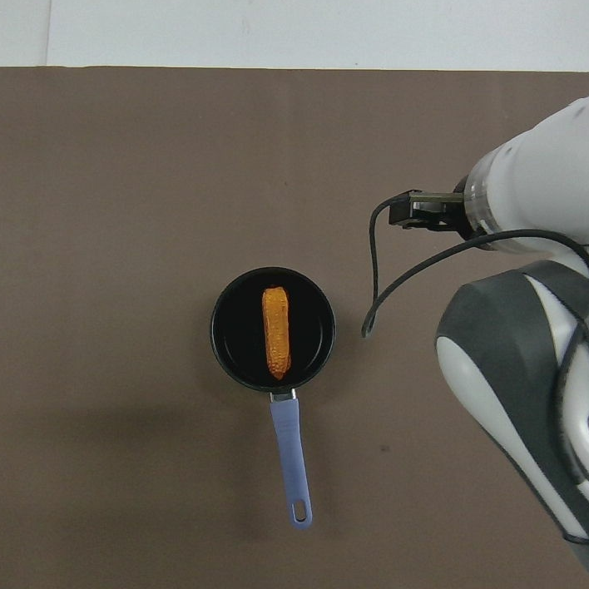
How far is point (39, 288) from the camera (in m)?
0.870
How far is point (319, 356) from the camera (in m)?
0.857
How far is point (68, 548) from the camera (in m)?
0.823
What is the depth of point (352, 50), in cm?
94.0
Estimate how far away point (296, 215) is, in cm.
89.6
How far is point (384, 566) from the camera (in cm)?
82.5
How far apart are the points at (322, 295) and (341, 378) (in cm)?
13.3
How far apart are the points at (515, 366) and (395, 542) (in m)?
0.611
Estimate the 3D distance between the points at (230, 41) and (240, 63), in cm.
4.2
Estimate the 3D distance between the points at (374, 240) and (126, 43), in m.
0.521
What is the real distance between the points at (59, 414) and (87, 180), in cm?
36.3
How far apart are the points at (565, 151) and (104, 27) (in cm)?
84.9
